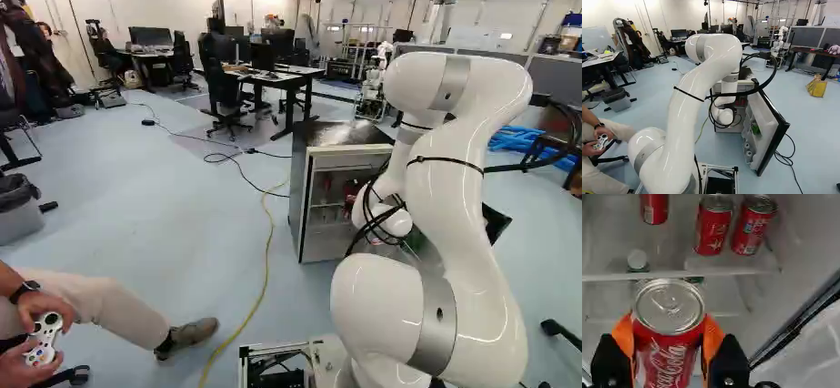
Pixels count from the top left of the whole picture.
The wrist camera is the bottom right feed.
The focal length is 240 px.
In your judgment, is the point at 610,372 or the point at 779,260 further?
the point at 779,260

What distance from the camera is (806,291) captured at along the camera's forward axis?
40.3cm

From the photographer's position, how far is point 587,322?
0.503 meters

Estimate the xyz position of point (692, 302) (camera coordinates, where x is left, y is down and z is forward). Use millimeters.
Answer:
(11, 7, 143)

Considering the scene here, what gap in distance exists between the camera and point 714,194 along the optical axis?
1.315 feet

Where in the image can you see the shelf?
(605, 277)

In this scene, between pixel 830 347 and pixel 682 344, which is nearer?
pixel 682 344

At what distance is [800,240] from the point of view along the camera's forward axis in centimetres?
40.4

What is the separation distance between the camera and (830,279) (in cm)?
35.7

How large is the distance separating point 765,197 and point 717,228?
96mm

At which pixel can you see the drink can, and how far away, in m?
(667, 372), 0.152 m

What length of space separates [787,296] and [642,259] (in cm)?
28.5

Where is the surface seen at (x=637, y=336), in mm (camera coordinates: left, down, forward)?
(43, 27, 137)

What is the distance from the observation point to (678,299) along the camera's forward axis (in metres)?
0.142

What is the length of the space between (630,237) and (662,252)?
86 millimetres

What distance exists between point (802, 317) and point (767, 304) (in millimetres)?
102

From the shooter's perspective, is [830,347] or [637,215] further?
[637,215]

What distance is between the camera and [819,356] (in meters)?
0.297

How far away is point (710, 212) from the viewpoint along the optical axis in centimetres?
37.9
